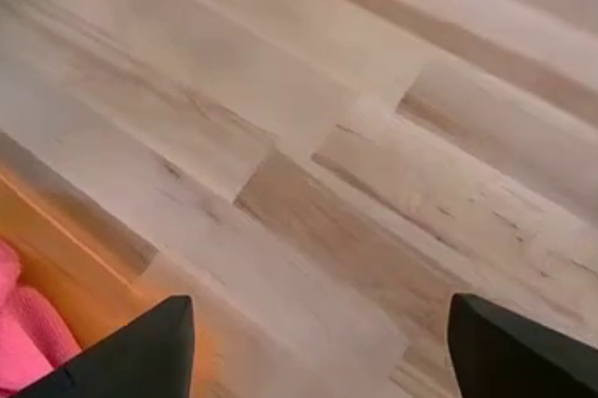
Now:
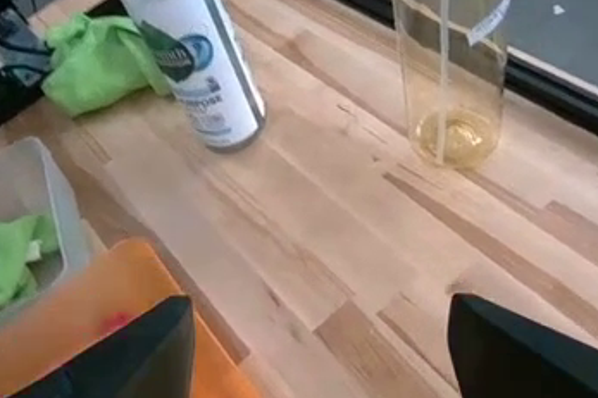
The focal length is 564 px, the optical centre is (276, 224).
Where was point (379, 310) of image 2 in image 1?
[315, 153]
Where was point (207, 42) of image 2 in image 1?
out of view
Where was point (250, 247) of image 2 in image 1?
[119, 105]
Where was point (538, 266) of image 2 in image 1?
[512, 48]
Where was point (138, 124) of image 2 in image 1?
out of view
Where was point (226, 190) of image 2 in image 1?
[64, 29]
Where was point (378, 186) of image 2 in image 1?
out of view
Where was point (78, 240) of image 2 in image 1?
out of view
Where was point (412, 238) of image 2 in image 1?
[339, 45]
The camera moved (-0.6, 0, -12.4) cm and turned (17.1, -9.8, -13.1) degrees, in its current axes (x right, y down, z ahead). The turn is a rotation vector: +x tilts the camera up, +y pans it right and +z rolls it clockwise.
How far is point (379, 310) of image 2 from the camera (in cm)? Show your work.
In image 1: (315, 153)
Lens distortion: small
With the camera's turn undone = (315, 153) rotated by (-17.1, 9.8, 13.1) degrees = (411, 345)
Disparity in y = 345 - 310 = 35 px
Pixels from centre = 345 - 224 = 121 px
Depth = (focal length · move down - pixels from centre · move ahead) / disparity = (564 · 0 - 121 · (-12.4)) / 35 = (0 - (-1500.4)) / 35 = 1500.4 / 35 = 42.9 cm
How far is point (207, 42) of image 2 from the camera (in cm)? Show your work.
In image 1: out of view, so can't triangulate
Depth ≈ 45.4 cm
